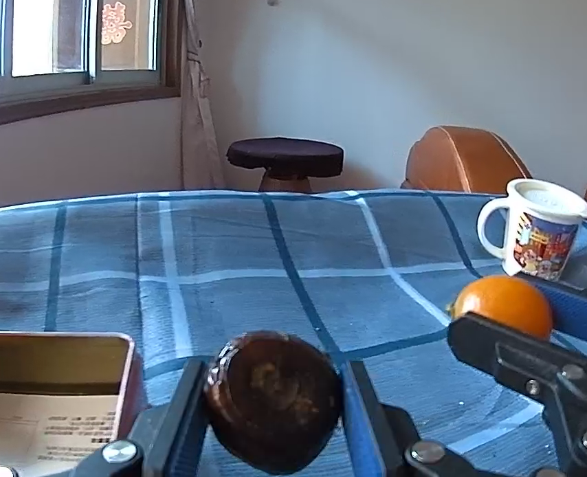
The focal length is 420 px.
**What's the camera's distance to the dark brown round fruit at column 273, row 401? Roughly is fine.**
It's 0.10 meters away.

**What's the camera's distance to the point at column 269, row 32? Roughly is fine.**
It's 2.33 meters away.

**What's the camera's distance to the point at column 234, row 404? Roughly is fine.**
It's 0.10 meters away.

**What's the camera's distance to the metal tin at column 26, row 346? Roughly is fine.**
It's 0.20 meters away.

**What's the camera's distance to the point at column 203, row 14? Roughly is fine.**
It's 2.15 meters away.

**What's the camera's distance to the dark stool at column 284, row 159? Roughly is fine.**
It's 2.05 meters away.

